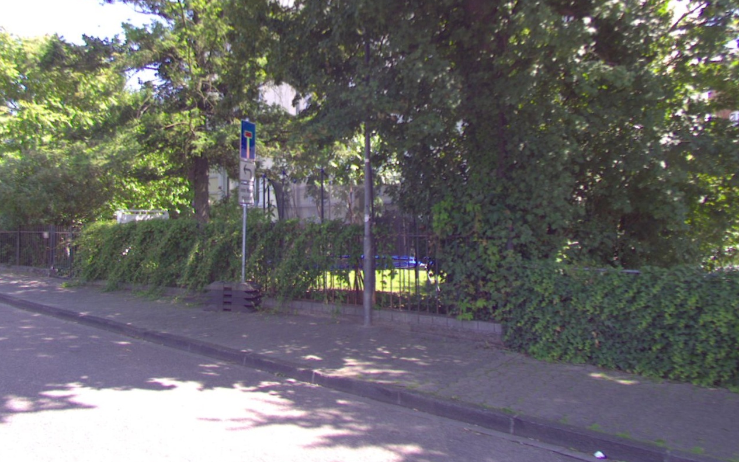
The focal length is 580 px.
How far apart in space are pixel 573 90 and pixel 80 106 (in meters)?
29.5

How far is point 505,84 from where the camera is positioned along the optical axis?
633 cm

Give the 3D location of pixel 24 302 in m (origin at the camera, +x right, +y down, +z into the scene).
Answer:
(-6.06, 1.23, 9.76)

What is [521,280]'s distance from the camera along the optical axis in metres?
6.77

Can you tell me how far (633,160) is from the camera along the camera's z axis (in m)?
6.98

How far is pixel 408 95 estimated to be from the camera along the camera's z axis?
244 inches

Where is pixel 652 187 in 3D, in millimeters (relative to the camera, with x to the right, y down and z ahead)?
(3718, -578, 8096)

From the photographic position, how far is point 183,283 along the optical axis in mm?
9756

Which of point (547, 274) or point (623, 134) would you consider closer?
point (547, 274)

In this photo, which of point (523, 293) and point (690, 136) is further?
point (690, 136)

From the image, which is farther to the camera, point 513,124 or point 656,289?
point 513,124

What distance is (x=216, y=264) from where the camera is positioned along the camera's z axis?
10149 millimetres

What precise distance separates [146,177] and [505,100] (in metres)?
11.6

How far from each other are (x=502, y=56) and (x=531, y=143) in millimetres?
1000

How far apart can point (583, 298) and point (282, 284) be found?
4.61 metres

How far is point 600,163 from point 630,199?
62 centimetres

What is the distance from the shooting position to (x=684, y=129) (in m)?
7.33

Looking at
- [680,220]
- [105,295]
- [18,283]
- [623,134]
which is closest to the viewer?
[623,134]

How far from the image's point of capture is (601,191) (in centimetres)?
773

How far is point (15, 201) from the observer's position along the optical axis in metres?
14.7

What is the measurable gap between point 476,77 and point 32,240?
524 inches

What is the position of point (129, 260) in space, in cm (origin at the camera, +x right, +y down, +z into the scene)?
(-478, 58, 1123)

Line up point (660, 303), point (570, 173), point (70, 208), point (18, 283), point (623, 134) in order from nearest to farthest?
point (660, 303) < point (570, 173) < point (623, 134) < point (18, 283) < point (70, 208)
